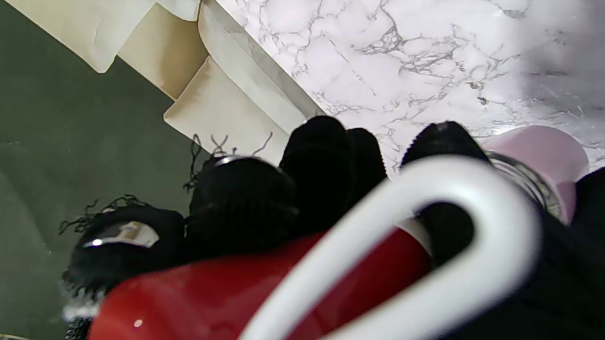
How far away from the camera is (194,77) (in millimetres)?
602

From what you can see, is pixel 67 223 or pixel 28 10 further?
pixel 67 223

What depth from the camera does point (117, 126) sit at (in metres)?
0.537

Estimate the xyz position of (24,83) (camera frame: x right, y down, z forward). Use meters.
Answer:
(-0.389, -0.122, 0.427)

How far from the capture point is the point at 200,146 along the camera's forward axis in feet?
2.138

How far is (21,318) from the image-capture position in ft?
1.652

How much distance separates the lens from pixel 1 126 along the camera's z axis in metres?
0.418

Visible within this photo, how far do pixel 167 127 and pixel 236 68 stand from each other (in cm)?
17.5

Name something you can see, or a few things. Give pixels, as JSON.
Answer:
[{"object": "brush handle", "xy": [344, 232]}, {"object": "thermos", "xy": [544, 158]}]

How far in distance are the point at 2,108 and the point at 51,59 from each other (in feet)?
0.310

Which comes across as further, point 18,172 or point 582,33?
point 18,172

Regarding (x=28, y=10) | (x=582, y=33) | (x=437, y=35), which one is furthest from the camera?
(x=28, y=10)

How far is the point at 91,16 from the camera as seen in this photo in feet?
1.526

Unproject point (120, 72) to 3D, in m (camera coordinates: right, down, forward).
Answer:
(-0.299, -0.160, 0.518)

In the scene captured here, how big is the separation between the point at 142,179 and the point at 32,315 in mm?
282

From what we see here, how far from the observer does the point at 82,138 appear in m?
0.501

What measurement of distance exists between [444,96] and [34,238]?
62.1 cm

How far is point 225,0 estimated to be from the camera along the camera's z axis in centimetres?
44.5
